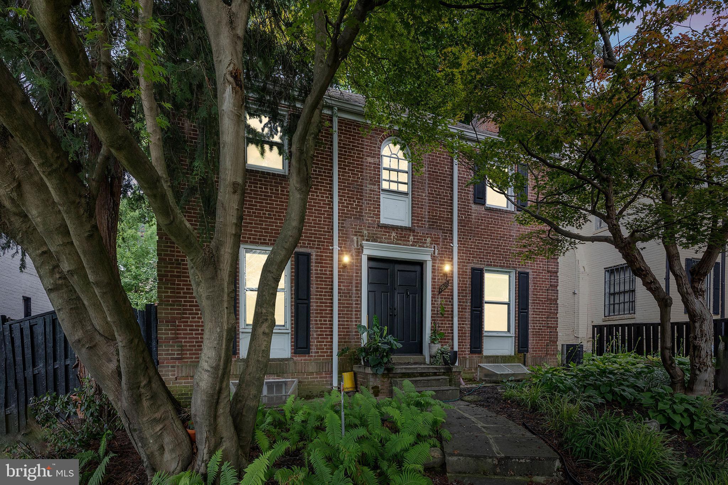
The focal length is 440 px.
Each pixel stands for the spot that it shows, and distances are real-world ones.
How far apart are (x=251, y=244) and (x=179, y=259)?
4.10 feet

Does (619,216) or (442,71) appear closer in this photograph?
(619,216)

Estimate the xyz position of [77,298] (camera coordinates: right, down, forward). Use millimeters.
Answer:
(-2345, 461, 3623)

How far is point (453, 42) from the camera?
20.9ft

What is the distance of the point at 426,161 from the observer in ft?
32.6

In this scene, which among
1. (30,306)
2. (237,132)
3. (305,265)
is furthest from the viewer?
(30,306)

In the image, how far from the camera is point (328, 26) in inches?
219

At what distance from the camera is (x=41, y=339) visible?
6.86 metres

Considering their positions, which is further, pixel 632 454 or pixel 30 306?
pixel 30 306

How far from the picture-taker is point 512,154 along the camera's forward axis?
687 centimetres

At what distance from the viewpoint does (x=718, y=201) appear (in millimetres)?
5508

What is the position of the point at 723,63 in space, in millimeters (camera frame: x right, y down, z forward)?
(4373, -2177, 5387)

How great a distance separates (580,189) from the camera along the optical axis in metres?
7.12

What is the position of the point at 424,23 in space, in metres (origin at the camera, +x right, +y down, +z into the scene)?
(0.76, -2.72, 5.49)

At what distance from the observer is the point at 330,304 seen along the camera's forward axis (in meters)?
8.70

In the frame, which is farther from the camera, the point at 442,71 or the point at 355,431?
the point at 442,71

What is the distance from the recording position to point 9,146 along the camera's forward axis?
3.29 metres

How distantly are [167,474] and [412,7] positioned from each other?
189 inches

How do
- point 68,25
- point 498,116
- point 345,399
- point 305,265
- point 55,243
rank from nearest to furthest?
point 68,25 → point 55,243 → point 345,399 → point 498,116 → point 305,265

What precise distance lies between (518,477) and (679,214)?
13.0 feet

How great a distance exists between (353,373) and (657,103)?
6.61 metres

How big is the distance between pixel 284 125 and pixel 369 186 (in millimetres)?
2418

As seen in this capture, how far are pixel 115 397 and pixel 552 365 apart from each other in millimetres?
9979
